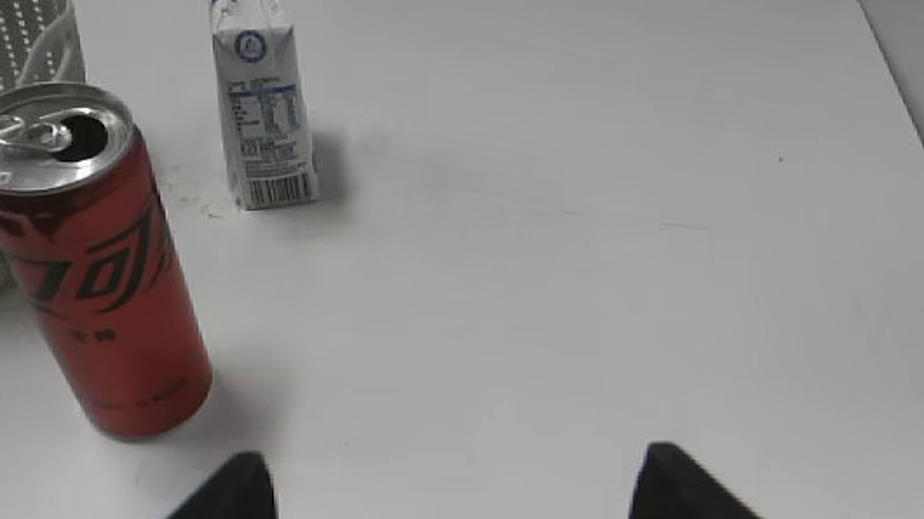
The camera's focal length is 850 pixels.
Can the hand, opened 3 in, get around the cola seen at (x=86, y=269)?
Yes.
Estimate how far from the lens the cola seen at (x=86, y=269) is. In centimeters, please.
Approximately 28.6 cm.
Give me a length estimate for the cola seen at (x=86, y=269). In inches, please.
My estimate is 5.8 in.
